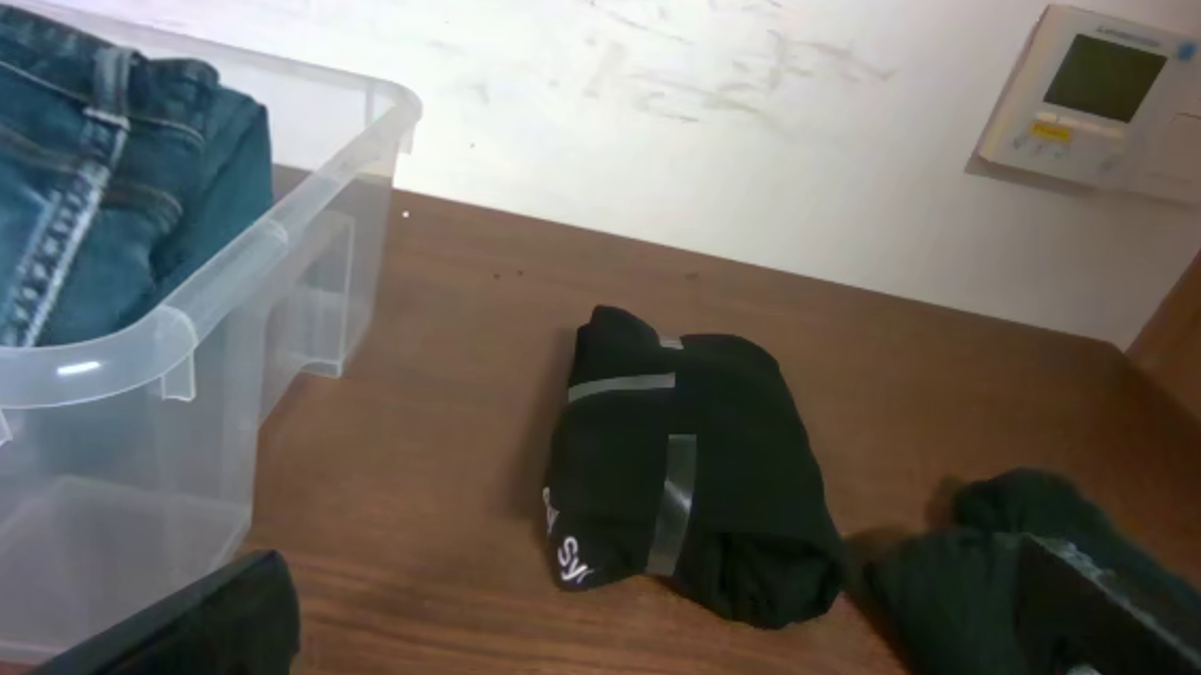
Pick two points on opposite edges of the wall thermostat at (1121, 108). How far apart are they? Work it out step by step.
Actual size ~ 12.7 cm
Endpoints: (1102, 185), (1143, 26)
Size in the image = sqrt((1143 - 1102)**2 + (185 - 26)**2) = 164 px
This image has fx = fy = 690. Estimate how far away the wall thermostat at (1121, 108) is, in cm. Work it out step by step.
Distance from the camera = focal length * actual size / size in the image = 690 * 12.7 / 164 = 53.4 cm
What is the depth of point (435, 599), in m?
0.27
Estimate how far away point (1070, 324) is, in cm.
67.8
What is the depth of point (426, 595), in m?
0.27
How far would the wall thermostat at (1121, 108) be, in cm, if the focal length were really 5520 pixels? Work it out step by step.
Distance from the camera = focal length * actual size / size in the image = 5520 * 12.7 / 164 = 427.5 cm
